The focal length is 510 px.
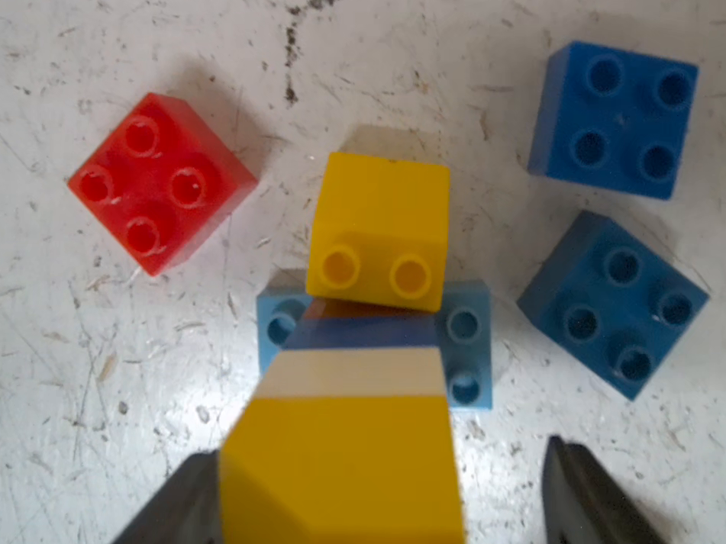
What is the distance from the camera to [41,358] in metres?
0.161

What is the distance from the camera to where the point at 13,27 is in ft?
0.473

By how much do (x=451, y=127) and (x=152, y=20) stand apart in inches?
3.62

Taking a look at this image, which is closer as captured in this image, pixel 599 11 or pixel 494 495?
pixel 599 11

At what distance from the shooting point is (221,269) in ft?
0.505

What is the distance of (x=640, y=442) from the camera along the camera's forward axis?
0.158 meters

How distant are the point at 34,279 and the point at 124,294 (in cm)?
2.7

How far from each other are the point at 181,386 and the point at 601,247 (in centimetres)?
12.4

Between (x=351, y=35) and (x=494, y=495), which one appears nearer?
(x=351, y=35)

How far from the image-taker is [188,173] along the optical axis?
131 millimetres

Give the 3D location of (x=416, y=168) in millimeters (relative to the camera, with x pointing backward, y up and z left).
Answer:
(-130, 25, -14)

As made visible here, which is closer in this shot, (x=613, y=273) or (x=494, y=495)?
(x=613, y=273)

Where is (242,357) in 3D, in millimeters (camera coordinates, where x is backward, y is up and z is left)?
(-158, -22, 35)

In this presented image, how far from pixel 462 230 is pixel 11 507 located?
0.513 feet

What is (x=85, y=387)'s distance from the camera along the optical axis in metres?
0.162

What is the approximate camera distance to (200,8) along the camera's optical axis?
0.141 meters

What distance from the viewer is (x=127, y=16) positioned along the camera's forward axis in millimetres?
143

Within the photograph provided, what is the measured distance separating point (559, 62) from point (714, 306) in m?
0.083

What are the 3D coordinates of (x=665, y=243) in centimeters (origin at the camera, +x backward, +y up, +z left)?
(-14.8, 0.8, -8.8)

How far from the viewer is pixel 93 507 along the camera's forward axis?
0.168m

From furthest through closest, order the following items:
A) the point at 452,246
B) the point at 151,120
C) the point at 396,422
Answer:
the point at 452,246 > the point at 151,120 > the point at 396,422

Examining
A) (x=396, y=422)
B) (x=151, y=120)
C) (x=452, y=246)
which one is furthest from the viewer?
(x=452, y=246)

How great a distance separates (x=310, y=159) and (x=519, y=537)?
0.122 meters
